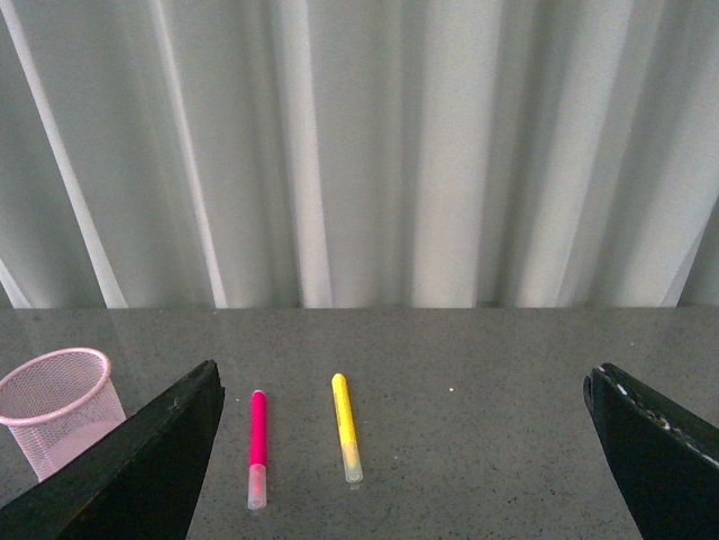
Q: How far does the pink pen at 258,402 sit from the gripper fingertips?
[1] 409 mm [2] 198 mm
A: [1] 409 mm
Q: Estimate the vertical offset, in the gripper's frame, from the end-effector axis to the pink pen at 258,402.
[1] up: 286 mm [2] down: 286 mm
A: [2] down: 286 mm
